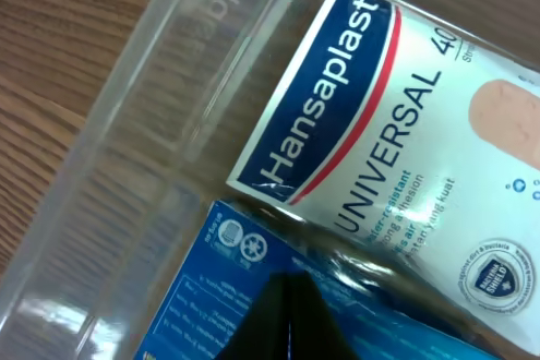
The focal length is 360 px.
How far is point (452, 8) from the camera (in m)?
0.152
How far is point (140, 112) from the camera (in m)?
0.163
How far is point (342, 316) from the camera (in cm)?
10.8
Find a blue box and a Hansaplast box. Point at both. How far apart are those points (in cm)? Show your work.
Blue box: at (217, 294), depth ~ 11.7 cm
Hansaplast box: at (429, 175), depth ~ 10.3 cm
Offset in the image plane ~ 7.6 cm
Depth offset = 11.7 - 10.3 = 1.4 cm
Straight-line distance = sqrt(offset in the image plane**2 + depth offset**2) = sqrt(7.6**2 + 1.4**2) = 7.7 cm
